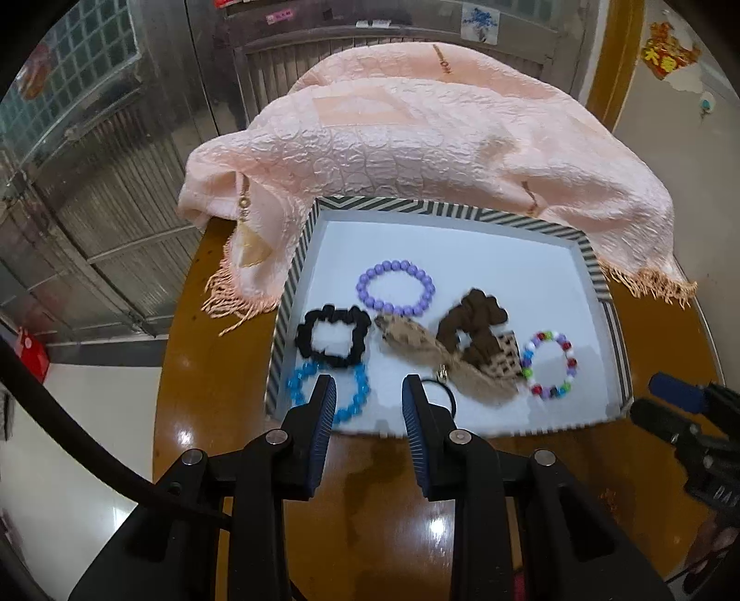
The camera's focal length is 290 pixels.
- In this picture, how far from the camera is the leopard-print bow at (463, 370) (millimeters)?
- Around 208 millimeters.
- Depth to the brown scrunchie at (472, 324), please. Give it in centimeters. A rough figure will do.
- Its depth is about 23 centimeters.
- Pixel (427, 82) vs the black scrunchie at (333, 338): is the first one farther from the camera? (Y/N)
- Y
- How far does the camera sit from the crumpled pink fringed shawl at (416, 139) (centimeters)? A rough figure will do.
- I'd say 24 centimeters.
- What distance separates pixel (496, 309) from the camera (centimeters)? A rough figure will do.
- 24 centimeters from the camera.
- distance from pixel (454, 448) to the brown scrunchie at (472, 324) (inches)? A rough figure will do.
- It's about 7 inches.
